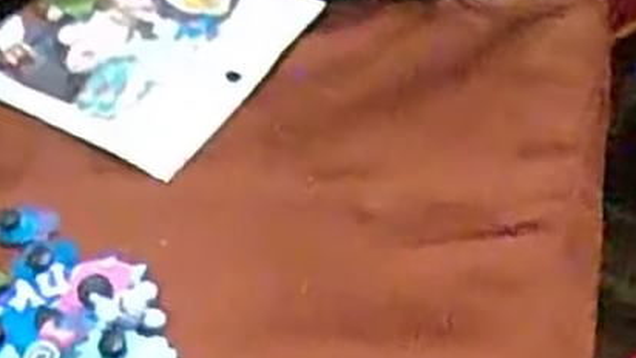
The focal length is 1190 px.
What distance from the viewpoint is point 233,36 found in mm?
542

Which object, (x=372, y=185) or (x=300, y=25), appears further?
(x=300, y=25)

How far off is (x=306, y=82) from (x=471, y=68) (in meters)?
0.07

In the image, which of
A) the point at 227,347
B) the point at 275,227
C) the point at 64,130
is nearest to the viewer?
the point at 227,347

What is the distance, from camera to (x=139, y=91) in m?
0.53

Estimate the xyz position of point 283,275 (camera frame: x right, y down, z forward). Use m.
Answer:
(-0.013, 0.037, 0.455)

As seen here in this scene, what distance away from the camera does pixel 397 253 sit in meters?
0.46

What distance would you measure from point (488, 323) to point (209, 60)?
0.614ft

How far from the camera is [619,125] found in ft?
3.47

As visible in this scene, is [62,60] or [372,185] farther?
[62,60]

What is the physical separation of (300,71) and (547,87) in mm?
109

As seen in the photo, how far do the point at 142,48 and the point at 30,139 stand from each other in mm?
63

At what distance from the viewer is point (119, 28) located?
0.55 meters

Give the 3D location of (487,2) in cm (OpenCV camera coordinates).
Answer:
(7.6, -8.0, 54.1)

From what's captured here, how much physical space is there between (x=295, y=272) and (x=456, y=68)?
127 mm

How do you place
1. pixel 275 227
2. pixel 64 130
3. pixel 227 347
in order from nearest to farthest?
pixel 227 347
pixel 275 227
pixel 64 130

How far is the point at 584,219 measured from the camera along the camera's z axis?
1.485 feet

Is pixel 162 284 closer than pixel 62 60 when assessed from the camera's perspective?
Yes

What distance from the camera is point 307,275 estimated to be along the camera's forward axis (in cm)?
45.4

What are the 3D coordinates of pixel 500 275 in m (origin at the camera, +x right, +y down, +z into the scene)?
(0.068, 0.036, 0.441)

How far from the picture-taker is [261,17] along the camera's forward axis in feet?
1.80

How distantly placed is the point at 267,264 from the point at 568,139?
0.433 ft

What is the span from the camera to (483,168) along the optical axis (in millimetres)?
481
